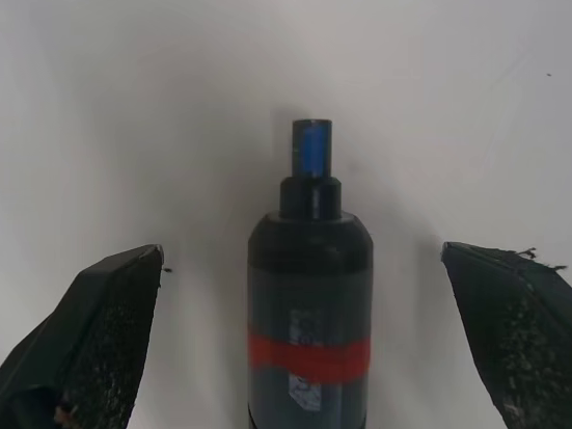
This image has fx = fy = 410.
In camera coordinates, the surface at (x=90, y=325) has a depth of 63 millimeters.
Along the camera's viewing axis, the surface at (x=199, y=73) is 115 millimeters out.
The range from the camera to the surface at (x=208, y=58) is 114 millimeters.
The surface at (x=91, y=106) lies at roughly 119 millimeters from the camera.
The camera sees the surface at (x=404, y=309) at a depth of 117 millimeters.
From the lens, the surface at (x=342, y=307) is about 95 millimeters away.
The surface at (x=91, y=106) and the surface at (x=342, y=307) sit about 92 millimeters from each other.
